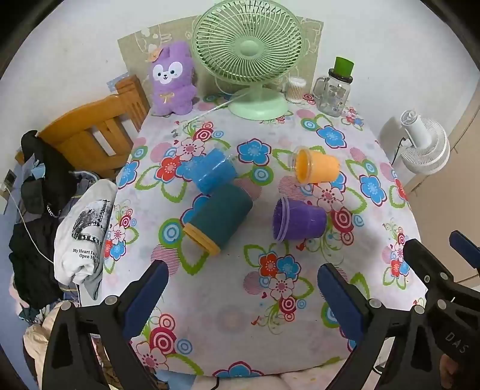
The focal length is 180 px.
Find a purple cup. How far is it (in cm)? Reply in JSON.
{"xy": [297, 220], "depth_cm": 25.0}
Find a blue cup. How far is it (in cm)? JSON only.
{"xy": [214, 171], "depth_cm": 30.4}
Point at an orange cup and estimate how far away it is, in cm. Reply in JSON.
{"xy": [310, 165], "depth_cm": 29.6}
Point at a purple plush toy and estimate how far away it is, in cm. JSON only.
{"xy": [172, 70], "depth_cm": 36.3}
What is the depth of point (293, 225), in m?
0.250
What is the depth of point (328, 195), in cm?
33.8
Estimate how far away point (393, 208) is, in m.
0.321
